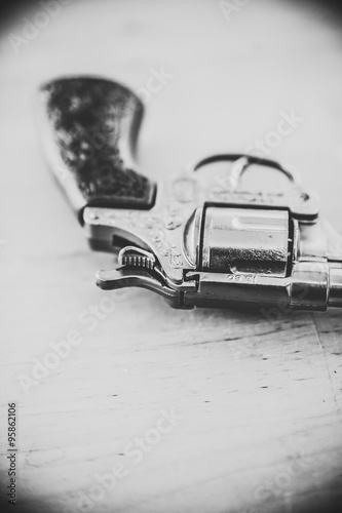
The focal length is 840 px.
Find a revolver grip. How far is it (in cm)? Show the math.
Position in the image: (95, 143)
Edge pixels: (69, 78), (119, 207)
Size in the image = sqrt((119 - 69)^2 + (207 - 78)^2) = 138 px
Physical size ≈ 5.2 cm
Depth = focal length * physical size / size in the image = 840 * 5.2 / 138 = 31.7 cm
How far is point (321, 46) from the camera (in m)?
0.40
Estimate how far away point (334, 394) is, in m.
0.28
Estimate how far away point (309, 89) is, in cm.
37.9
